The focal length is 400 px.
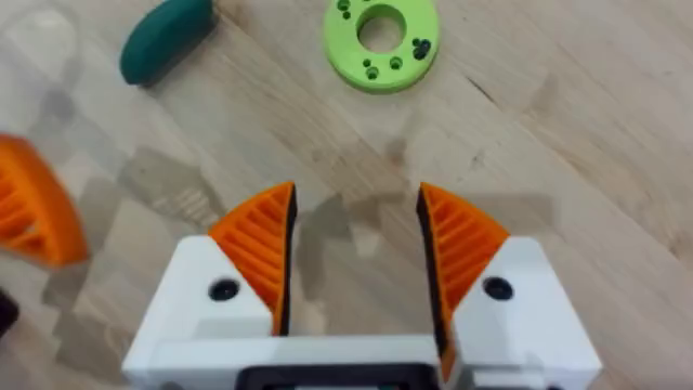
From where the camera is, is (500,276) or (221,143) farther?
(221,143)

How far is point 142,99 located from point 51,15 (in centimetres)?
10.9

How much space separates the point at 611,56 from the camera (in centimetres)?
30.8

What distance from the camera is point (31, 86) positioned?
1.092ft

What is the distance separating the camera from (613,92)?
306 millimetres

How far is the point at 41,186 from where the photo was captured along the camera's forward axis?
16.1 cm

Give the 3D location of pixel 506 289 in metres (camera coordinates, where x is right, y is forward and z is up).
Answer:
(0.056, 0.143, -0.036)

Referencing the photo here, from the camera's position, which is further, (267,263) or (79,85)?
(79,85)

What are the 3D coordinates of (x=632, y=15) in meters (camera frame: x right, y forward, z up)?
(0.220, 0.309, 0.136)

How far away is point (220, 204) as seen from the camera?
0.319m

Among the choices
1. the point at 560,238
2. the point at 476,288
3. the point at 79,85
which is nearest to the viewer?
the point at 476,288

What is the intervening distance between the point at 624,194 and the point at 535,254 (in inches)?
8.05

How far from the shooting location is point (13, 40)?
33.6cm

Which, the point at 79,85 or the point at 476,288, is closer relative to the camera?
the point at 476,288

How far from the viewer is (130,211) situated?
0.323m

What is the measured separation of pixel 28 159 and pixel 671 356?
1.370 feet

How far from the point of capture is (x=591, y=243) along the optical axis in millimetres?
301

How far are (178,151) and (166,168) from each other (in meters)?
0.017

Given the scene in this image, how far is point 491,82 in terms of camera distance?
0.312m

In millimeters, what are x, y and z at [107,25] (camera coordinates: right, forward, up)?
(-204, 331, 138)

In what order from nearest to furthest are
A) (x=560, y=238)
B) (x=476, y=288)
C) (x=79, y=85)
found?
(x=476, y=288) < (x=560, y=238) < (x=79, y=85)

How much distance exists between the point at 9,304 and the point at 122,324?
95 mm

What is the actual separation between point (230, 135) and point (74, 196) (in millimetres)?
140
